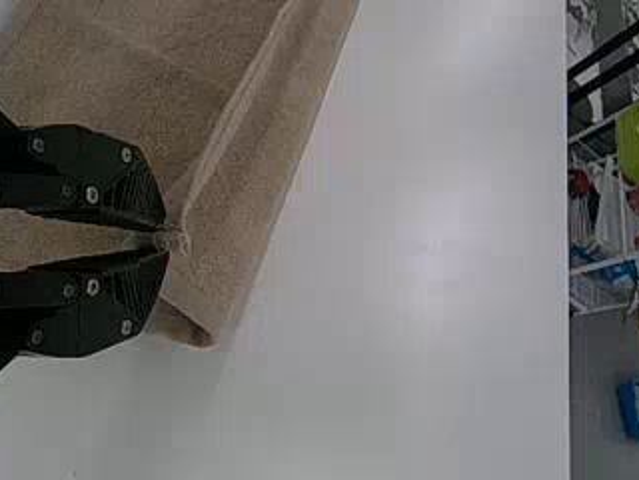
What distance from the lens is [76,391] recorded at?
0.239 m

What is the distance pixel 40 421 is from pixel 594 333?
6.742 ft

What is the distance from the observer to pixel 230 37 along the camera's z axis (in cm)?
36.8

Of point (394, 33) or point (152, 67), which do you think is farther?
point (394, 33)

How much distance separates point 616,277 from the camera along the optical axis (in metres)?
1.444

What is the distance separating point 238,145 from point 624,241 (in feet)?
5.018

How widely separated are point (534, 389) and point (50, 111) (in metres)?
0.456

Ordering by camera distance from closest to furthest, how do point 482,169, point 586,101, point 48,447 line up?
point 48,447, point 482,169, point 586,101

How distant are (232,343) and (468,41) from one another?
485 mm

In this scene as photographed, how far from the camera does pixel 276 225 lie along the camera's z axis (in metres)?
0.334

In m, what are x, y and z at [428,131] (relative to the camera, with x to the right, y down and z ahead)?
(0.114, -0.115, 0.456)

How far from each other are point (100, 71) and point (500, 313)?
39.7 centimetres

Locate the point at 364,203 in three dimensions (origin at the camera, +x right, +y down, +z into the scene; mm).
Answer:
(39, -33, 382)

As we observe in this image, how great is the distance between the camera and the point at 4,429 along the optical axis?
0.219 metres

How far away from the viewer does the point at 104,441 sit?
23.8 centimetres

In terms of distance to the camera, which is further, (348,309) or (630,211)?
(630,211)

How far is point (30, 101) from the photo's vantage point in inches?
10.97

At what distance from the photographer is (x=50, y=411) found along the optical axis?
0.230 meters

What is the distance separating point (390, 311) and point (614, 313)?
2017mm

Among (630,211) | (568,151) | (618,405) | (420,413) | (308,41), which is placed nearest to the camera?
(420,413)

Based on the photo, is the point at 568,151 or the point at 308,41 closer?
the point at 308,41

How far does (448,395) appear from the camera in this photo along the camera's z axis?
35.7 cm

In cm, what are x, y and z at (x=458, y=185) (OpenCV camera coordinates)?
(14.3, -5.7, 45.0)
